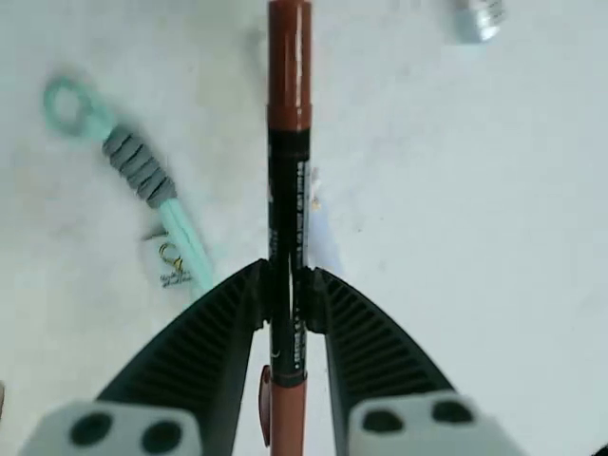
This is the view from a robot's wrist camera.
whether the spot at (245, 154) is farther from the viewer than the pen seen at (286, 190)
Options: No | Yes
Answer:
Yes
